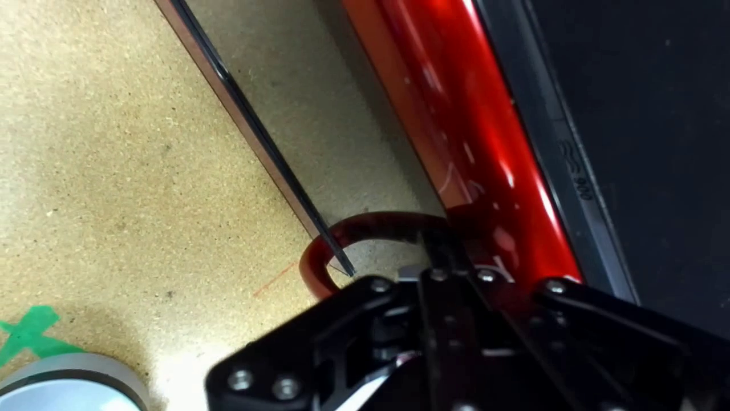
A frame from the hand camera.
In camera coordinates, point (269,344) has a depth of 9.5 centimeters.
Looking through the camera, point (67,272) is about 32.9 centimeters away.
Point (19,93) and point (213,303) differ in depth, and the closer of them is point (19,93).
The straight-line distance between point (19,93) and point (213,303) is 21.7 centimeters.
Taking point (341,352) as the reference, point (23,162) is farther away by 20.4 centimeters.
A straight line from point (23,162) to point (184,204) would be 11.3 centimeters long.
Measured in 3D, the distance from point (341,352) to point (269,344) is 1.9 centimeters.
